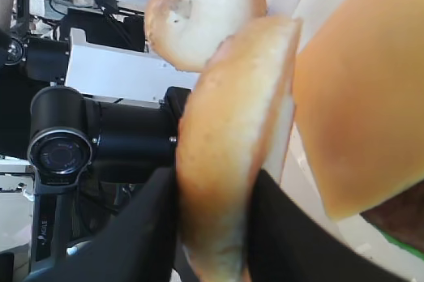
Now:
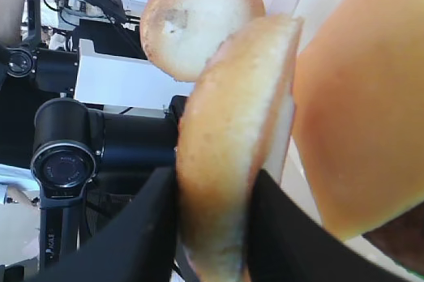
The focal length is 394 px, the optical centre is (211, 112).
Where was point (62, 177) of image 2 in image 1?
[58, 164]
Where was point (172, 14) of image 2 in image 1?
[177, 4]
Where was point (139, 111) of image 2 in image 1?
[131, 102]
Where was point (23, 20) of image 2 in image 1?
[13, 8]
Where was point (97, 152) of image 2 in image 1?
[94, 140]
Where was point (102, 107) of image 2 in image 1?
[92, 97]
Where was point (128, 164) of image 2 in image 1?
[124, 152]
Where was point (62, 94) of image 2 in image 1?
[52, 83]
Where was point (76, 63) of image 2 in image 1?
[67, 53]
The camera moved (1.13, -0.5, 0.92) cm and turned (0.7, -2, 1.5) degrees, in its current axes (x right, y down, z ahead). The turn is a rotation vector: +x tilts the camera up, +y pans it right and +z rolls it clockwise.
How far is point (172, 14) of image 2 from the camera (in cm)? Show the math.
Same point in image 1: (177, 4)
Lens distortion: small
Corrected for the turn = (177, 4) rotated by (-0.7, 2, -1.5) degrees = (188, 10)
Shift in x = 188 - 172 = 16 px
Pixels from centre = 188 - 211 = -23 px
Depth = (focal length * move right - pixels from centre * move ahead) / shift = (394 * 1.13 - (-23) * 0.92) / 16 = (445.22 - (-21.16)) / 16 = 466.38 / 16 = 29.1 cm
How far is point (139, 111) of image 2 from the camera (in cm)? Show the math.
Same point in image 1: (131, 102)
Lens distortion: small
Corrected for the turn = (131, 102) rotated by (-0.7, 2, -1.5) degrees = (145, 109)
Shift in x = 145 - 139 = 6 px, too small to triangulate
Depth by eye ≈ 104.3 cm
